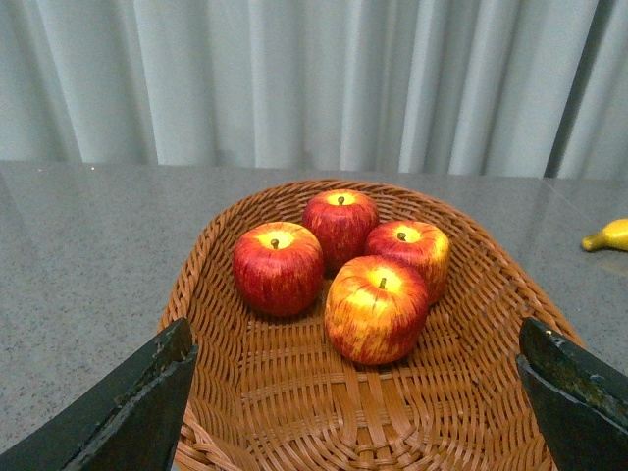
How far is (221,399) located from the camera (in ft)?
0.74

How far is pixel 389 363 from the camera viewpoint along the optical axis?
27.1 cm

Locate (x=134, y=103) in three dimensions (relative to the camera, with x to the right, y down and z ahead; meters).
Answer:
(-0.303, -0.233, 0.658)

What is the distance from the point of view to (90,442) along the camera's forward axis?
0.197 ft

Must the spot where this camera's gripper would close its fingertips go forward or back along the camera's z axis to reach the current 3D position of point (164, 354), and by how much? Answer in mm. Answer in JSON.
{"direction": "back", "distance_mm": 20}

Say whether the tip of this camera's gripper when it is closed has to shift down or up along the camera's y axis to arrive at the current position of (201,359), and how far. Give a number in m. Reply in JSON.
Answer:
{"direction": "down", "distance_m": 0.048}

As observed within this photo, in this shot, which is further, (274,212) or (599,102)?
(599,102)

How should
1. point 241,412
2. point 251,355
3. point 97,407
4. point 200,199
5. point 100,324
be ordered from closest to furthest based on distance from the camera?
point 97,407, point 241,412, point 251,355, point 100,324, point 200,199

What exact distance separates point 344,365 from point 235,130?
51.4 cm

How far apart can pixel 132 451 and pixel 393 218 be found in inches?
14.05

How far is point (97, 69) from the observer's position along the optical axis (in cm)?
60.5

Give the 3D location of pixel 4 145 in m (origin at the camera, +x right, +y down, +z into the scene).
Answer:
(-0.523, -0.162, 0.655)

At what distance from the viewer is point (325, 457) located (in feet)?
0.70

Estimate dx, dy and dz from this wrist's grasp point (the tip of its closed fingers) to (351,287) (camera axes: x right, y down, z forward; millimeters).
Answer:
(15, 8, 151)

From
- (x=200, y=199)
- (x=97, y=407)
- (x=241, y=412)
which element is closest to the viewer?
(x=97, y=407)

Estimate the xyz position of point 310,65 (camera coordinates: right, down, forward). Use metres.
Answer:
(-0.005, -0.275, 0.609)

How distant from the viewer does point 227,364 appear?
256mm

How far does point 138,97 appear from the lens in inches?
25.59

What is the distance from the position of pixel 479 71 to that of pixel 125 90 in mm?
560

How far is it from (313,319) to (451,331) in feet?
0.36

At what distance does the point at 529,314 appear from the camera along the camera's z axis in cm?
24.9

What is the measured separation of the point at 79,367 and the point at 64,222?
266mm

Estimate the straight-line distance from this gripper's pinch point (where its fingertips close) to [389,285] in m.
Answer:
0.16

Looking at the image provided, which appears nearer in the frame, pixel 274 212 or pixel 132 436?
pixel 132 436

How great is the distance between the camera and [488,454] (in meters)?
0.21

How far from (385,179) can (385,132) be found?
8.5 cm
